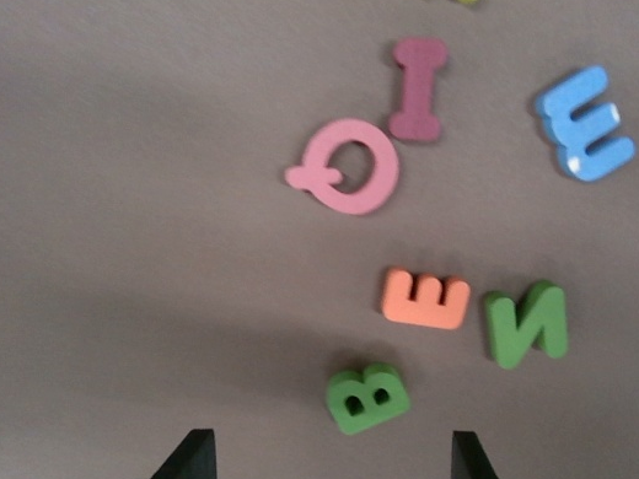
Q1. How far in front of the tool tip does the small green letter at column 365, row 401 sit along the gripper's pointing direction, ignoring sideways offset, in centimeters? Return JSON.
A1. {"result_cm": 3.2}

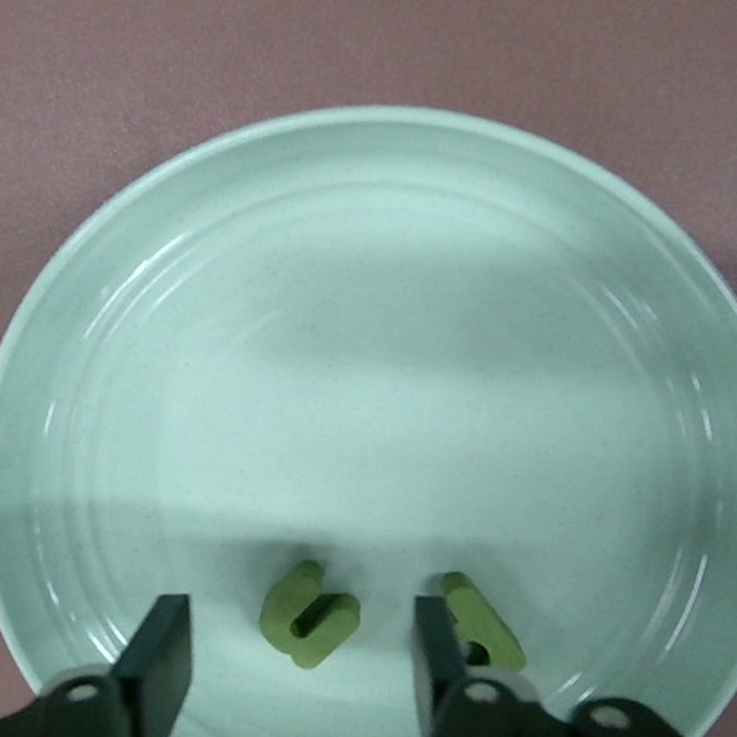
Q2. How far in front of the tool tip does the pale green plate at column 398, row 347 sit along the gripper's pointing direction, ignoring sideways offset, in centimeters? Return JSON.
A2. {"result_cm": 2.5}

